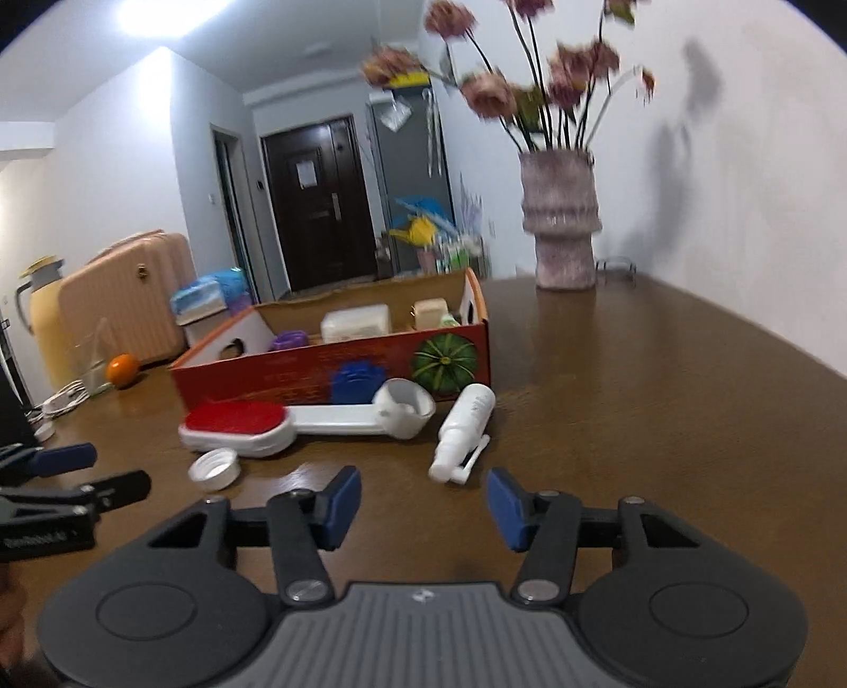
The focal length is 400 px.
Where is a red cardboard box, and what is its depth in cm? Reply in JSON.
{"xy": [296, 378], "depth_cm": 34.0}
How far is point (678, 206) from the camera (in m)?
0.505
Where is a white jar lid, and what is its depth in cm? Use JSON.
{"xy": [214, 469], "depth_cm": 27.5}
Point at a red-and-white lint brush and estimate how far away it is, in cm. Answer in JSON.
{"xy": [237, 425], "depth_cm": 30.9}
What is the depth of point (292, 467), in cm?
29.1
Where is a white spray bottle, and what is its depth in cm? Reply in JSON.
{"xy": [463, 429], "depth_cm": 26.5}
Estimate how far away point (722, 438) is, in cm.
23.1
